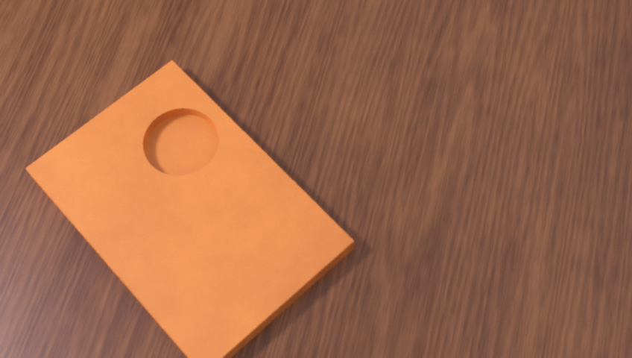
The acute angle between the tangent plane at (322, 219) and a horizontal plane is 0 degrees.
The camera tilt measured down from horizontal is 65 degrees.
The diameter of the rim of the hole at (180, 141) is 5 cm.
